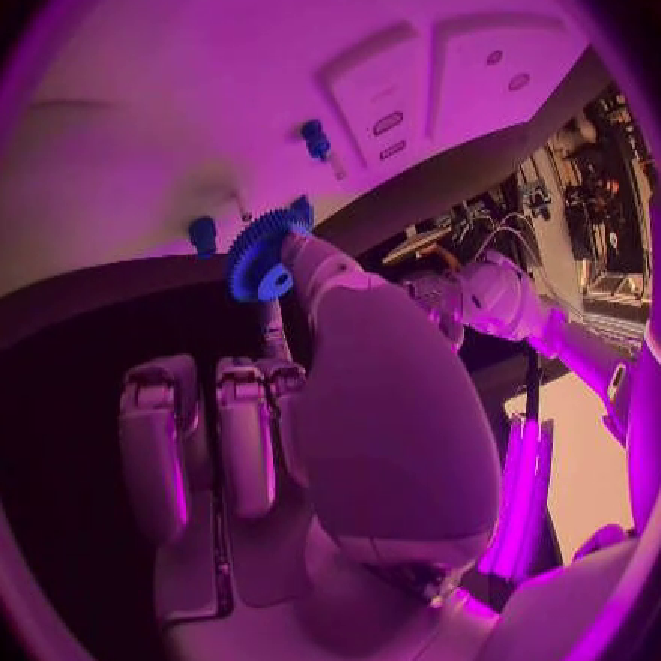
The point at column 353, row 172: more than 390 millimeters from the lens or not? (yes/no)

no

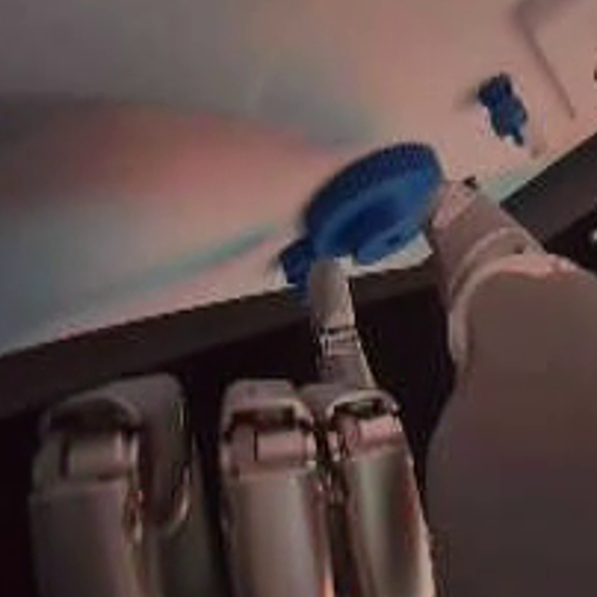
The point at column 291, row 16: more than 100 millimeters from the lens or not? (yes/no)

no

